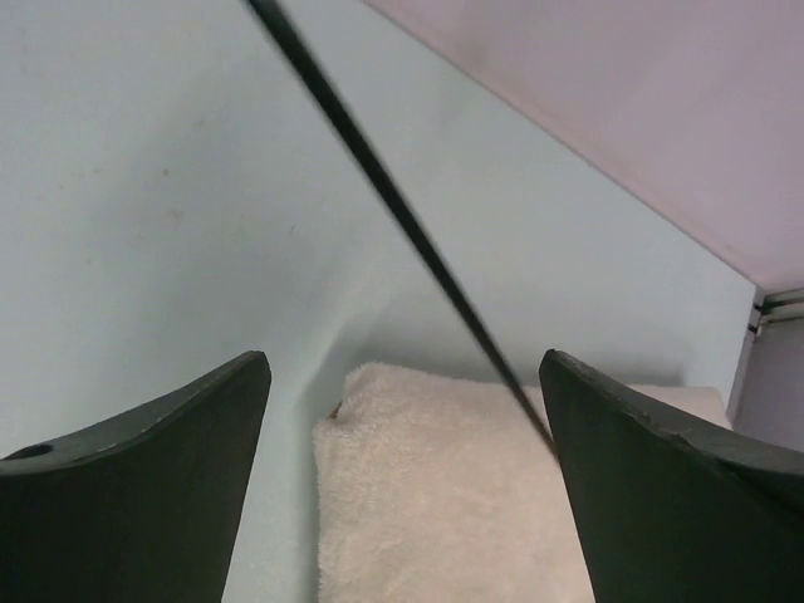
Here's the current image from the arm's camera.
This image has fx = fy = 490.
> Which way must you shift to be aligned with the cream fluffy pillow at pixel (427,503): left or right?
Right.
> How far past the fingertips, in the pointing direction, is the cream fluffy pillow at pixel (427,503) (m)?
0.007 meters.
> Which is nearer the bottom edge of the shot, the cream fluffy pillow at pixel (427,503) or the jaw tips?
The cream fluffy pillow at pixel (427,503).
